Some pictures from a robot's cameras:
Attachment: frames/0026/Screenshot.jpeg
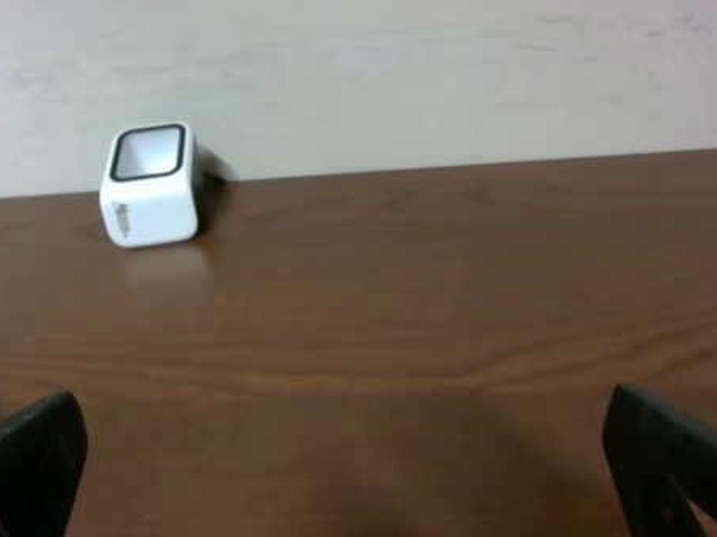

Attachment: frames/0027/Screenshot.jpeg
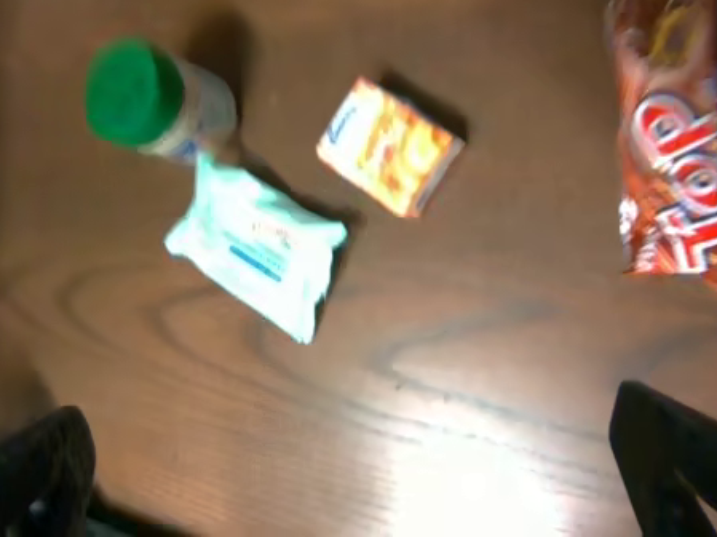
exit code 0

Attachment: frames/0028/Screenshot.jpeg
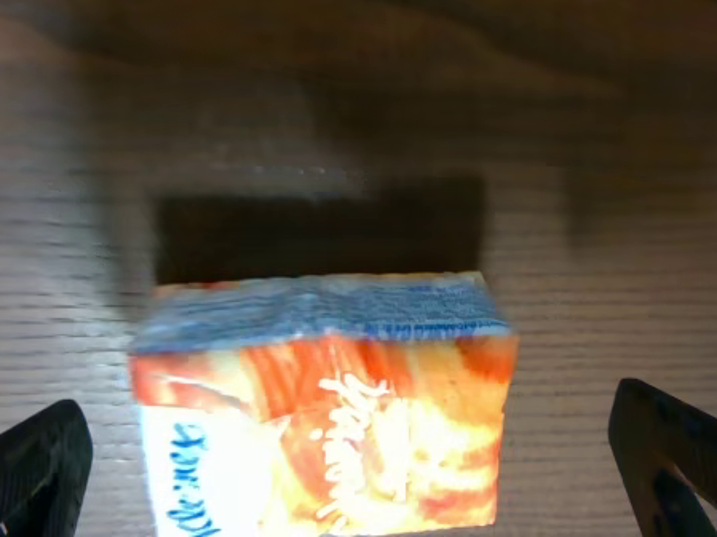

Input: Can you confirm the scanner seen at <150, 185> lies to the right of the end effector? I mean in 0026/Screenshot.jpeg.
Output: Nope
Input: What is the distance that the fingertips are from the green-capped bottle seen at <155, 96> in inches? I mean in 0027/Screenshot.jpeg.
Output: 10.1 inches
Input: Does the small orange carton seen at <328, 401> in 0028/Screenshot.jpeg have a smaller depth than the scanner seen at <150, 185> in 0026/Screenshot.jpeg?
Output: Yep
